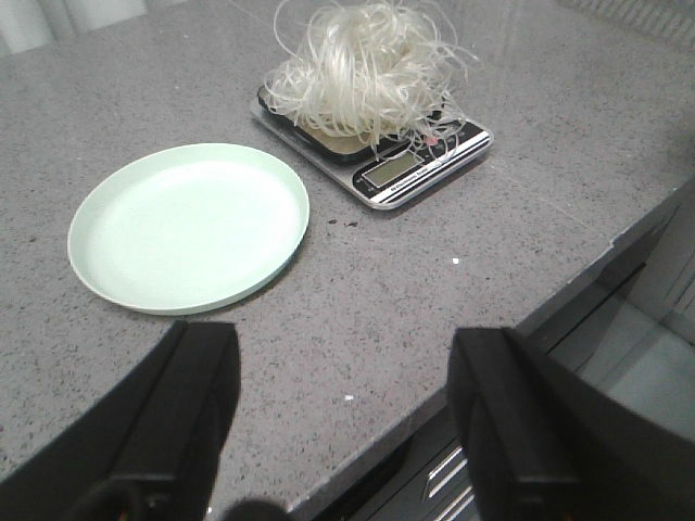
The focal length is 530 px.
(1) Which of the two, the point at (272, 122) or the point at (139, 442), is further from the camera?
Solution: The point at (272, 122).
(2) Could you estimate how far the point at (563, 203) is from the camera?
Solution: Roughly 18 inches.
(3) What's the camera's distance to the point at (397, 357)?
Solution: Roughly 14 inches.
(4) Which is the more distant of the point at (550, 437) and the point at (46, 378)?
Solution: The point at (46, 378).
